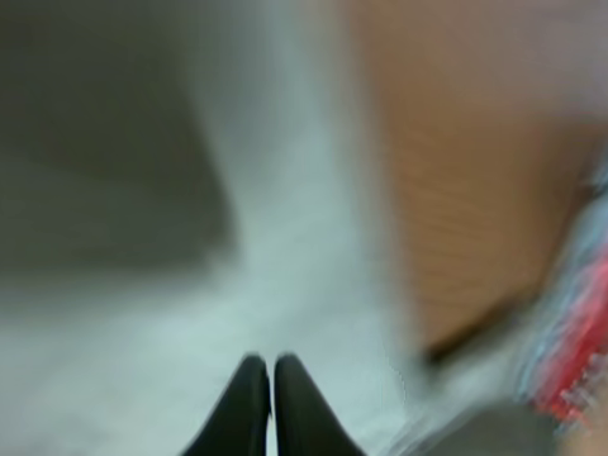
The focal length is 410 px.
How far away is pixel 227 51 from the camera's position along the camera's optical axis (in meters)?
0.121

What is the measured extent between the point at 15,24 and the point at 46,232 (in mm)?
48

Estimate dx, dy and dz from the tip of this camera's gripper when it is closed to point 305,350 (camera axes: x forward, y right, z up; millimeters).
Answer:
(89, 9, -20)

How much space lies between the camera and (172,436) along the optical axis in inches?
5.81

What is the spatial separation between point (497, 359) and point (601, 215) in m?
0.230

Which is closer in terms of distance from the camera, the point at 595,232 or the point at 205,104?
the point at 205,104

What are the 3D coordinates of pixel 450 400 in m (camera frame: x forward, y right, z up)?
(0.341, 0.117, -0.140)

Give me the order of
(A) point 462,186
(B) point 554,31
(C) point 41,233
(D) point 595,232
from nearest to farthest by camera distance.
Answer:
(C) point 41,233 < (A) point 462,186 < (B) point 554,31 < (D) point 595,232

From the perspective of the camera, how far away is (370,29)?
16.2cm

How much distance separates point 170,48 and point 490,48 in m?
0.189

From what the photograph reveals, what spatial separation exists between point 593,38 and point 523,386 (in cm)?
36.3

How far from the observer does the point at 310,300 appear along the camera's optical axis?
18.0cm

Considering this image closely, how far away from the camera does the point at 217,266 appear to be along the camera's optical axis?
0.140 metres

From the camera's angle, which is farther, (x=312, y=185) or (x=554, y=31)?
(x=554, y=31)

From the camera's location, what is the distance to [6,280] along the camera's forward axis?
0.316 feet

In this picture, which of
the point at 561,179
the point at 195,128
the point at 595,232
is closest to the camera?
the point at 195,128

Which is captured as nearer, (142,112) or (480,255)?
(142,112)

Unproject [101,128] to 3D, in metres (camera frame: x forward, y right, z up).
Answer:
(0.102, -0.052, 0.026)

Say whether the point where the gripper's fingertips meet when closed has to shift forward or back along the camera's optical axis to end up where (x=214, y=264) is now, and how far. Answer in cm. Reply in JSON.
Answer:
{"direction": "forward", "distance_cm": 4.4}

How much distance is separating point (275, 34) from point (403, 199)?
0.110 metres

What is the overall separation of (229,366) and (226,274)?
0.128ft

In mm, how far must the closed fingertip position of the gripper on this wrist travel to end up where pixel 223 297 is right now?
55

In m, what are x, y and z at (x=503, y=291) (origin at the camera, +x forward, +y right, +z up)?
(0.361, 0.168, -0.054)

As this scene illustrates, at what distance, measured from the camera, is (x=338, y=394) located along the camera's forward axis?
0.714 feet

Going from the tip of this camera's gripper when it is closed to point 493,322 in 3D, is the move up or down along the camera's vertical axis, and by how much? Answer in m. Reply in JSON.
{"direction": "down", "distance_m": 0.047}

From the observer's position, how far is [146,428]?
138 millimetres

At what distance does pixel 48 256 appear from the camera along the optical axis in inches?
3.99
